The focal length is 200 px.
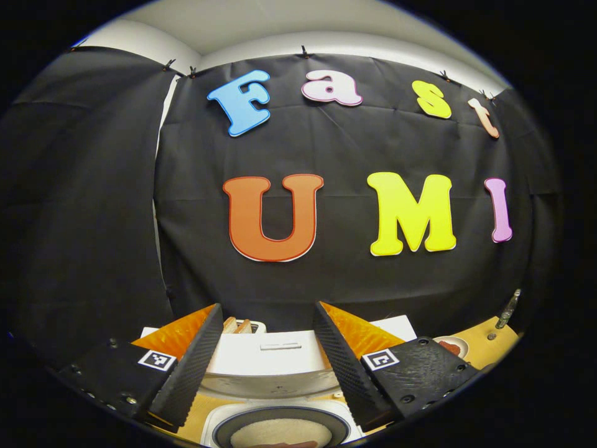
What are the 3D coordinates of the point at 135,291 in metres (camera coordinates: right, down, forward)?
(-0.525, 0.253, 0.447)

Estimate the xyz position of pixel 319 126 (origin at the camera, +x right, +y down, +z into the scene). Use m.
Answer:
(0.081, -0.380, 0.609)

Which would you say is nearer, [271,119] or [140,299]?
[140,299]

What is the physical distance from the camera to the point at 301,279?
0.620 metres

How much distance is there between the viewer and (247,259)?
0.625m

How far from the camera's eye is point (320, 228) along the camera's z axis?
621 millimetres

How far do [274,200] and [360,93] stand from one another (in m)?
0.592

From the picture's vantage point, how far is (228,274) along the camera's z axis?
62.1 centimetres

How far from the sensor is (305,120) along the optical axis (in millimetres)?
610

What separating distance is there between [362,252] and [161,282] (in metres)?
0.706

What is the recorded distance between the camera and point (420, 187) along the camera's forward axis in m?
0.603

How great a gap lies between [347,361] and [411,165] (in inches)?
28.50

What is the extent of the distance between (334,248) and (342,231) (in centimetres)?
6.5

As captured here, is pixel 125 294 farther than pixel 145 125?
No

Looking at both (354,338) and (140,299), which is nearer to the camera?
(354,338)

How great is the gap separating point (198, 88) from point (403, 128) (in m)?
0.887

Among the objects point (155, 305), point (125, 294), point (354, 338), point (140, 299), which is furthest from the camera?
point (155, 305)

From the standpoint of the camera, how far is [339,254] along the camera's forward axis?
619 mm

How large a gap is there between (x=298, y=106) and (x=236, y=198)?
0.446 m

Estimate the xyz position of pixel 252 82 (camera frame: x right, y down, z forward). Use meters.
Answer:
(-0.162, -0.664, 0.601)

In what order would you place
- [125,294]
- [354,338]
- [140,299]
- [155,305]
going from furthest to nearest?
1. [155,305]
2. [140,299]
3. [125,294]
4. [354,338]

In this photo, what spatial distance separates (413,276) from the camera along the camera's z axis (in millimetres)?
591

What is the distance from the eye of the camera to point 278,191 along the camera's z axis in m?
0.625
